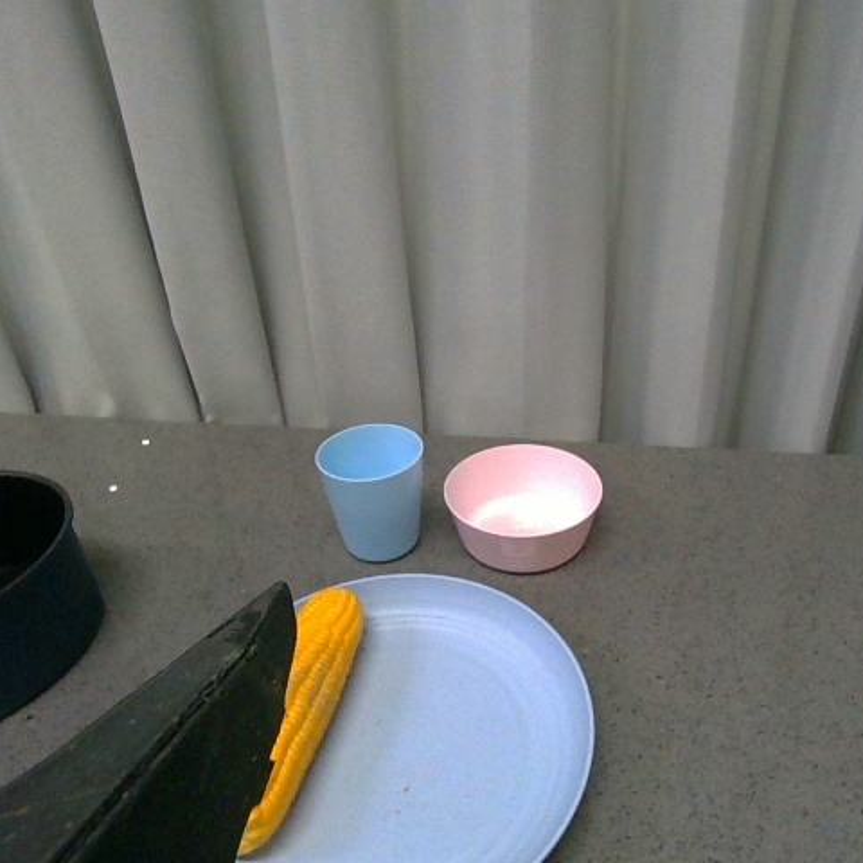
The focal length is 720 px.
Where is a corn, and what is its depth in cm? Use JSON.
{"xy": [329, 621], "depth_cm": 42.5}
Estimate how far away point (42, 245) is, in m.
0.642
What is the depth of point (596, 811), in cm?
36.4
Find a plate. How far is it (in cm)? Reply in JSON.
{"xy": [453, 756], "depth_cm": 39.1}
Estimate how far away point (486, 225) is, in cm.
59.1
